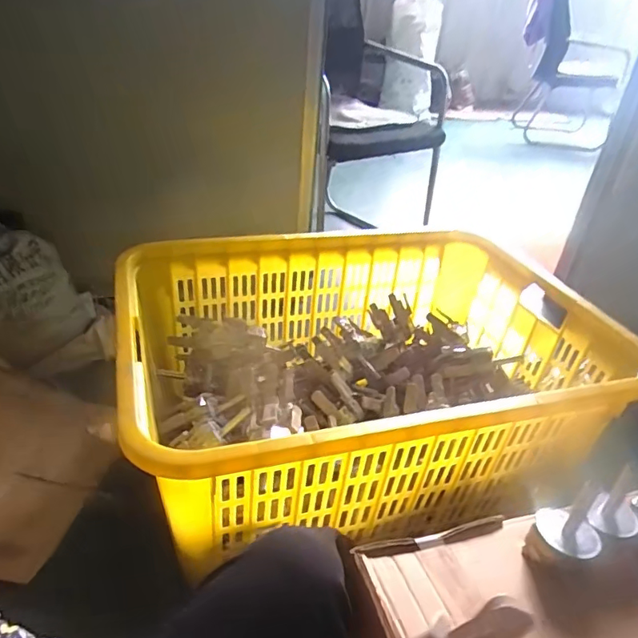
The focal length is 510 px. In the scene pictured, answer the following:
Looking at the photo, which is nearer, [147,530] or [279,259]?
[147,530]

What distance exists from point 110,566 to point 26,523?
18.5 cm

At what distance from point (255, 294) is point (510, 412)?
59.6cm

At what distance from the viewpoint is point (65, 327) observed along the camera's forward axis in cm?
115.7

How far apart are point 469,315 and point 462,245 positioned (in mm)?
167

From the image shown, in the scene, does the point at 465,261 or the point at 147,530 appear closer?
the point at 147,530

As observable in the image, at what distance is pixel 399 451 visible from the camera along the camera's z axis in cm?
70.5

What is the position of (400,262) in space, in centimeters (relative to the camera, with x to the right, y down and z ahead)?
(18.7, -12.6, 118.8)

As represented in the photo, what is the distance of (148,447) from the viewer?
55.6cm

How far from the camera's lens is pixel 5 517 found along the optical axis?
0.874 m

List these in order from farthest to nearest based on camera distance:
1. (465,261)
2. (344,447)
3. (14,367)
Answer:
(465,261) → (14,367) → (344,447)

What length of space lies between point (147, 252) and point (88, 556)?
0.550 metres

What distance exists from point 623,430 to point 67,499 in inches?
51.93

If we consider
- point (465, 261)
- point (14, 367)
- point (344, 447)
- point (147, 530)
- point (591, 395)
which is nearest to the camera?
point (344, 447)

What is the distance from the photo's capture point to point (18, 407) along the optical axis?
1019mm

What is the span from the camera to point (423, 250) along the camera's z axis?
3.914ft

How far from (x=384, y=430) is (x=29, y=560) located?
0.667 m

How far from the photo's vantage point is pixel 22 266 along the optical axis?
3.556 feet

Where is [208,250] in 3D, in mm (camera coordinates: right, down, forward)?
(-218, -132, 1015)

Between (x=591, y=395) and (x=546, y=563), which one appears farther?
(x=591, y=395)

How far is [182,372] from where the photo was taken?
1043 mm

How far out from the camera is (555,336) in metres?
0.999

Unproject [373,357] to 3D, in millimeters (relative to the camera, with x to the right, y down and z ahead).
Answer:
(118, 85, 1104)
